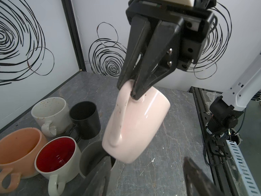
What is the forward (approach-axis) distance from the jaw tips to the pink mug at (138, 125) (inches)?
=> 2.1 inches
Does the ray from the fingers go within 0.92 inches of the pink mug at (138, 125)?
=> yes
